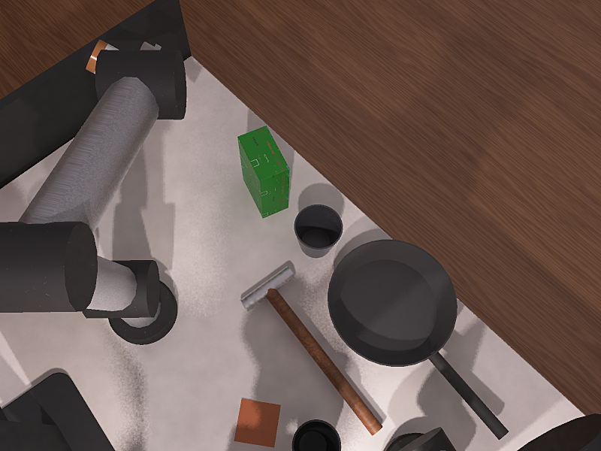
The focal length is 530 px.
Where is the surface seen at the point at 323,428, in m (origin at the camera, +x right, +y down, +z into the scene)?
(0.038, 0.332, 0.867)

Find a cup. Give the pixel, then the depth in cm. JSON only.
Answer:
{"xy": [318, 229], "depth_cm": 106.6}

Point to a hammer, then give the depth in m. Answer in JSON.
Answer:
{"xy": [310, 344], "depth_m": 0.956}

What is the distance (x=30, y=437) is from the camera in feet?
2.53

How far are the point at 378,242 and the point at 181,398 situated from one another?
1.509ft

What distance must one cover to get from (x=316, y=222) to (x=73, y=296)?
593 mm

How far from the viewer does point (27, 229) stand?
513 millimetres

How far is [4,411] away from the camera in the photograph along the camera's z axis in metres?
0.91

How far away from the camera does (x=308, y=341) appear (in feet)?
3.14

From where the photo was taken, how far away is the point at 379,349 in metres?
0.98

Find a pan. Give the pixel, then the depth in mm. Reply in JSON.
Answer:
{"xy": [400, 312], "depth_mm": 1006}

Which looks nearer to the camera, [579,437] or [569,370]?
[579,437]

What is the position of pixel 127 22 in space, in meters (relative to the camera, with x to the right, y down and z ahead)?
(-0.346, -0.406, 1.057)

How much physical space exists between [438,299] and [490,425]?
0.24 m

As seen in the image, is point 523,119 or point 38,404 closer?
point 38,404

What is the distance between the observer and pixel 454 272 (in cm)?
185.8

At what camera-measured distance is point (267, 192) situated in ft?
3.21

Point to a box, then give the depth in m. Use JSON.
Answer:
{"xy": [264, 171], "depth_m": 0.930}

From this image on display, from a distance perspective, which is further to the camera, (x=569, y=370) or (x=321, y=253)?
(x=569, y=370)

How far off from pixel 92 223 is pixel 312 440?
0.56 metres

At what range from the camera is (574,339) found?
5.846ft
